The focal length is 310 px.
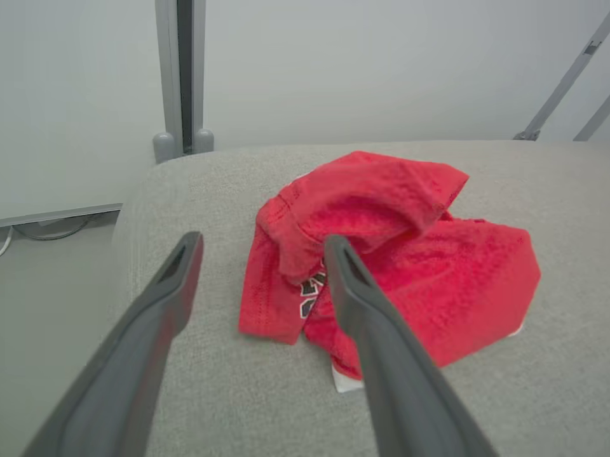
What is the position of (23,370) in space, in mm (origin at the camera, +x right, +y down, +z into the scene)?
(-450, 231, 435)

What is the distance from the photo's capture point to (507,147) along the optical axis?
1.697ft

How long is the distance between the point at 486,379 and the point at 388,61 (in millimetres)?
643

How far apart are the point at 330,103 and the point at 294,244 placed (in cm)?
60.0

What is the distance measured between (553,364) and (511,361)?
3.3 cm

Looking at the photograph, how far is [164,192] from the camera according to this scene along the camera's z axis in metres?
0.301

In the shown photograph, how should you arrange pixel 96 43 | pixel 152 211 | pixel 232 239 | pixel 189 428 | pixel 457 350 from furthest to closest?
pixel 96 43 → pixel 152 211 → pixel 232 239 → pixel 457 350 → pixel 189 428

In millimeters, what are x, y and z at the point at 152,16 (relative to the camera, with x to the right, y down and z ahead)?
(-228, -319, 431)

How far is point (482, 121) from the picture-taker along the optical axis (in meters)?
0.949

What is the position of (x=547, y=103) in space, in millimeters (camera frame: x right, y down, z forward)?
(728, -376, 988)

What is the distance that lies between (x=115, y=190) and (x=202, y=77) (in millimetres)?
294

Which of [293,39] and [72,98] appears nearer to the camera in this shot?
[72,98]

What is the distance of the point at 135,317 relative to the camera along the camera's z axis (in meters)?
0.068

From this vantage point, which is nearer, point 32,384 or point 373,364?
point 373,364

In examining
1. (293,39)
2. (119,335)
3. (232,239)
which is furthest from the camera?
(293,39)

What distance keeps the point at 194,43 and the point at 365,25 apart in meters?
0.318

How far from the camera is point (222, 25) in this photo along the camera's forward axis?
484 mm

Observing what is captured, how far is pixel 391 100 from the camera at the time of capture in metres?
0.748

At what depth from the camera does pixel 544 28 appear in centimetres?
77.5

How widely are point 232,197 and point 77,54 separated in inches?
14.73

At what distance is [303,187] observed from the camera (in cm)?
16.8

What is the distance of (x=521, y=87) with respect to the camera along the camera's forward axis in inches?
35.72

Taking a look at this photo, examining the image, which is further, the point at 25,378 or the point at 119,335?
the point at 25,378
